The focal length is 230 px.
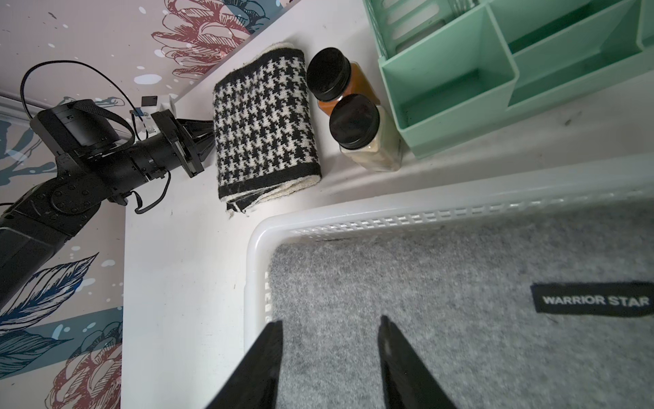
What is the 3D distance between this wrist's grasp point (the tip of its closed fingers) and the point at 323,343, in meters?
0.12

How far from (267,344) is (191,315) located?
459mm

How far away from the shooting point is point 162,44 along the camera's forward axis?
454 millimetres

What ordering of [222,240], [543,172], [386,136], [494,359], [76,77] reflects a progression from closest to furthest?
[543,172]
[494,359]
[386,136]
[222,240]
[76,77]

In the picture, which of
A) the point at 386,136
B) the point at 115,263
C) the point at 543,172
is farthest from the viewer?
the point at 115,263

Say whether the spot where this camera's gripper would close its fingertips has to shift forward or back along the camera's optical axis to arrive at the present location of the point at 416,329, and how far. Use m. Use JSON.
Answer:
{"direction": "forward", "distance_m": 0.077}

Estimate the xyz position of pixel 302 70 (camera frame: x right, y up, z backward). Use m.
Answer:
(-0.036, 0.185, -0.343)

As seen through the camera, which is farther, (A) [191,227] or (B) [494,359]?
(A) [191,227]

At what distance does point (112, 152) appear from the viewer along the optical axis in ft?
1.09

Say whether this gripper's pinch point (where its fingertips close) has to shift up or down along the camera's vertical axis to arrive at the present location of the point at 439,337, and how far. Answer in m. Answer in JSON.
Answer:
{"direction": "down", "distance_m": 0.041}

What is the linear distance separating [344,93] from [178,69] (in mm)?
486

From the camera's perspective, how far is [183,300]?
17.87 inches

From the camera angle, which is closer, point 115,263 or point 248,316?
point 248,316

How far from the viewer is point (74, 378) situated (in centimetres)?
53.9

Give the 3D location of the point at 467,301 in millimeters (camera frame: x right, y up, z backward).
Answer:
(97, -64, -158)

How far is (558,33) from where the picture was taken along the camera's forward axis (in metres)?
0.16

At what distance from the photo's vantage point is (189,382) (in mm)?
419

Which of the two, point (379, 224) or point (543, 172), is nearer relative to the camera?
point (543, 172)

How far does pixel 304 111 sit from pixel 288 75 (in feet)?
0.19

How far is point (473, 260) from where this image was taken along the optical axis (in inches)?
6.13

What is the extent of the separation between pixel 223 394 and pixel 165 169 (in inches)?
16.03

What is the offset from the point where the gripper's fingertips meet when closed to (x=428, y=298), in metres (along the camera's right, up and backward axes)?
(0.074, -0.015, -0.073)

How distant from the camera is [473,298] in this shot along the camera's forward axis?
0.16 meters

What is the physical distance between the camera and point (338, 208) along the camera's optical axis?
19.5cm

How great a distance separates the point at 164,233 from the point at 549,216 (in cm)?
63.0

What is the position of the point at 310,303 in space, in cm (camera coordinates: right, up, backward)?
(-1.5, -8.6, -21.0)

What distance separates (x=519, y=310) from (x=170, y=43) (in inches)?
25.22
